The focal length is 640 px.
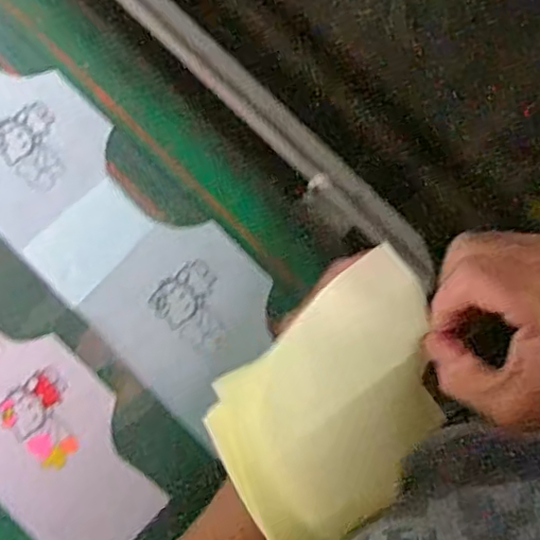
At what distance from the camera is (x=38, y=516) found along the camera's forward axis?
0.61 metres

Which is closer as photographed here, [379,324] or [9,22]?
[379,324]

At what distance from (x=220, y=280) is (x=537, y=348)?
1.221 ft

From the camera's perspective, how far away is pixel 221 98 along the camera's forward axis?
2.123 ft

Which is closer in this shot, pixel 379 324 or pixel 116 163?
pixel 379 324

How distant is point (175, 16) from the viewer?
2.201 ft

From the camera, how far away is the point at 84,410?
2.030ft

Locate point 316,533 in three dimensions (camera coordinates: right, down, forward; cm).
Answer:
(2.9, 16.0, 39.4)

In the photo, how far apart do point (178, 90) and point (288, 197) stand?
159 mm

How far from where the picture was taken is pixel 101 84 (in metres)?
0.65

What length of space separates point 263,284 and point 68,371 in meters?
0.20

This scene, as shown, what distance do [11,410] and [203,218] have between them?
254 mm

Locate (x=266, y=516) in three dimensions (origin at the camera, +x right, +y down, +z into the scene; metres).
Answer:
(-0.002, 0.159, 0.418)

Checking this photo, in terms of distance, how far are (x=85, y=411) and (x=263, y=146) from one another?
0.31m

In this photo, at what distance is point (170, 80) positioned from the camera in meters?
0.66

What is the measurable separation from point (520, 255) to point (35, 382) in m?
0.48

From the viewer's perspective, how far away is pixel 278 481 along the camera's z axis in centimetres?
40.2

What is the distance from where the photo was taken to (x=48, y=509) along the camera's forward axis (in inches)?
23.93

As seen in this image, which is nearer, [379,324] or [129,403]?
[379,324]

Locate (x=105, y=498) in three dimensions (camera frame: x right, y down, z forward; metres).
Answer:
(-0.153, 0.213, 0.614)

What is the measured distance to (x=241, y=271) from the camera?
62.9 centimetres
